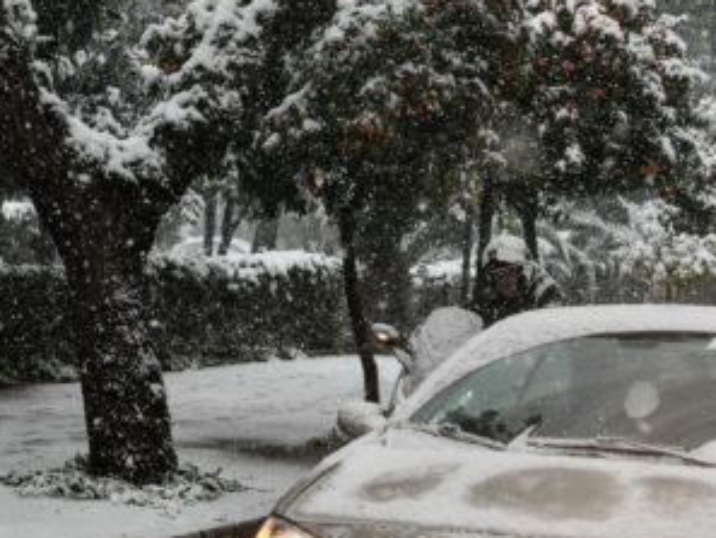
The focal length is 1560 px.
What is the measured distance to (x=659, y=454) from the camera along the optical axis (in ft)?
15.5

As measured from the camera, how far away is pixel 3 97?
30.5 feet

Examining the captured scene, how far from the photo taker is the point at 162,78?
11.8m

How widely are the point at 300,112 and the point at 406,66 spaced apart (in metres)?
0.93

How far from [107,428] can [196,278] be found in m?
11.8

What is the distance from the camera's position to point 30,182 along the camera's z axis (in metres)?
9.52

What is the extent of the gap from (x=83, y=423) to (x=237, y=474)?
312cm

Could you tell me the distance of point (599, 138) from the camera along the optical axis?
1460 centimetres

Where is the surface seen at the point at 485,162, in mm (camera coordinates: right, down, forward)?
(1092, -902, 13354)

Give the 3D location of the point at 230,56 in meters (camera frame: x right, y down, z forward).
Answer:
(-0.80, -1.33, 9.88)

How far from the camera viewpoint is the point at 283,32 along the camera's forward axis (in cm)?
1010

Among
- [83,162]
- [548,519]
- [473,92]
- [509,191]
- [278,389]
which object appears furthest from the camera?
[278,389]

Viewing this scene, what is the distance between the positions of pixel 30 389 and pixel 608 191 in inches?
252

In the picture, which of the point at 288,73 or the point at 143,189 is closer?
the point at 143,189

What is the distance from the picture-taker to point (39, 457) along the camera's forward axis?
11151 mm

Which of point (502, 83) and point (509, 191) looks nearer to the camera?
point (502, 83)

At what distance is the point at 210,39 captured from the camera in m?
9.98

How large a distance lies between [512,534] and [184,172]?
6.00 meters

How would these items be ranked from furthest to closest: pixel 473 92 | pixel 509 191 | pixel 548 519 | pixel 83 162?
pixel 509 191 > pixel 473 92 > pixel 83 162 > pixel 548 519

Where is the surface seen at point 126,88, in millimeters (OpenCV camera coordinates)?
(-3720, -2896, 25266)

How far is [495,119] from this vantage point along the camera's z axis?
12.2 metres

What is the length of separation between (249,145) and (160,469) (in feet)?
11.3

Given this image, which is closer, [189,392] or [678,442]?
[678,442]
